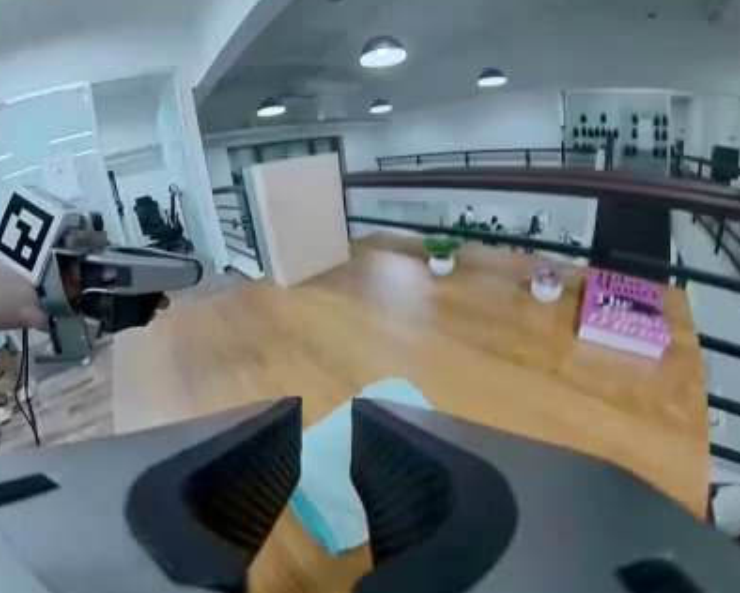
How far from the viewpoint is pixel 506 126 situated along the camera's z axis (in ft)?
16.202

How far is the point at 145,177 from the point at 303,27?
11.769 feet

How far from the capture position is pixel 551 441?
1.011ft

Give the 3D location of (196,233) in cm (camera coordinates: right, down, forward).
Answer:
(-235.5, -81.5, 334.7)

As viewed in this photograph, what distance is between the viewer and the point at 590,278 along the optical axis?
0.565 metres

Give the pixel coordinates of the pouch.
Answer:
[318,488]

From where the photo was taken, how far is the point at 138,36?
4.903 feet

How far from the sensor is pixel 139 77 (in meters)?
1.751

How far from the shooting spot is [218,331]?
1.857 ft

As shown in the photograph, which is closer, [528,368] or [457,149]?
[528,368]

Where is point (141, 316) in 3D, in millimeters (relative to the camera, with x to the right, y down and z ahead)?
(-236, 28, 243)

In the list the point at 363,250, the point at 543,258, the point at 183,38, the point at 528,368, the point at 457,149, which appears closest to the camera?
the point at 528,368

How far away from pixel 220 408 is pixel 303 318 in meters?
0.258

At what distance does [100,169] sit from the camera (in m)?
1.825

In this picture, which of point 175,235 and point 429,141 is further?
point 429,141

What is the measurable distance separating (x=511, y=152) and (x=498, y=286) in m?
5.992

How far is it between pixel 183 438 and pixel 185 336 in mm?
603

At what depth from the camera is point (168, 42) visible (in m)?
1.715
